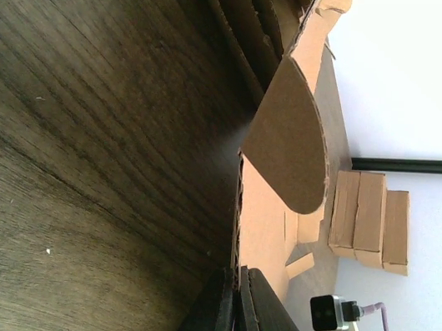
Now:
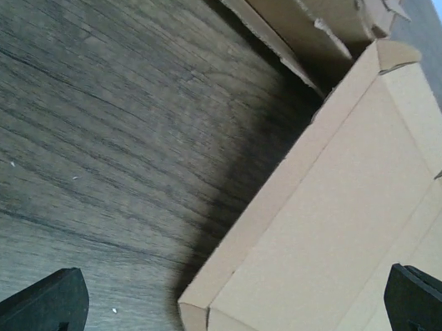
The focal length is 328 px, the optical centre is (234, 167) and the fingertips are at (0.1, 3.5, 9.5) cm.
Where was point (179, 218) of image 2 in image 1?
[126, 174]
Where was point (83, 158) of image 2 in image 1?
[51, 82]
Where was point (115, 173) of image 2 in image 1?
[77, 108]
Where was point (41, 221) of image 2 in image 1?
out of view
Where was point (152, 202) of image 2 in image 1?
[105, 149]
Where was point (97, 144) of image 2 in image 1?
[67, 73]
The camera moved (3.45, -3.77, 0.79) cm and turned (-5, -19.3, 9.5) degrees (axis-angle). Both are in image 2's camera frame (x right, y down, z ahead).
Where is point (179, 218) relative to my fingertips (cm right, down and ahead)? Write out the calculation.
In image 1: (126, 174)
Lens distortion: small
With the camera's turn undone = (126, 174) rotated by (5, 19.3, -9.5) degrees = (240, 154)
Parallax in y = 154 - 218 = -64 px
Pixels from centre = 154 - 167 = -13 px
Depth = (focal length · move down - pixels from centre · move ahead) / parallax = (328 · (-3.77) - (-13) · 0.79) / (-64) = (-1236.56 - (-10.27)) / (-64) = -1226.29 / (-64) = 19.2 cm
Right of the camera = (x - centre x) · depth / focal length = (179 - 234) · 19.2 / 328 = -3.2 cm
Down from the camera = (y - centre y) · depth / focal length = (218 - 167) · 19.2 / 328 = 3.0 cm
From the fingertips = (right, down, depth) - fingertips = (-3.2, 3.0, 19.2) - (0.1, 3.5, 9.5) = (-3.3, -0.5, 9.7) cm
Would the fingertips close on that exact spot? no
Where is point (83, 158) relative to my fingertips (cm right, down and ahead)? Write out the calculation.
In image 1: (51, 82)
Lens distortion: small
With the camera's turn undone = (51, 82) rotated by (5, 19.3, -9.5) degrees = (162, 83)
Parallax in x = 162 - 83 = 79 px
Pixels from centre = 162 - 234 = -72 px
Depth = (focal length · move right - pixels from centre · move ahead) / parallax = (328 · 3.45 - (-72) · 0.79) / 79 = (1131.6 - (-56.88)) / 79 = 1188.48 / 79 = 15.0 cm
Right of the camera = (x - centre x) · depth / focal length = (83 - 234) · 15.0 / 328 = -6.9 cm
Down from the camera = (y - centre y) · depth / focal length = (158 - 167) · 15.0 / 328 = -0.4 cm
From the fingertips = (right, down, depth) - fingertips = (-6.9, -0.4, 15.0) - (0.1, 3.5, 9.5) = (-7.0, -3.9, 5.5) cm
Would the fingertips close on that exact spot? no
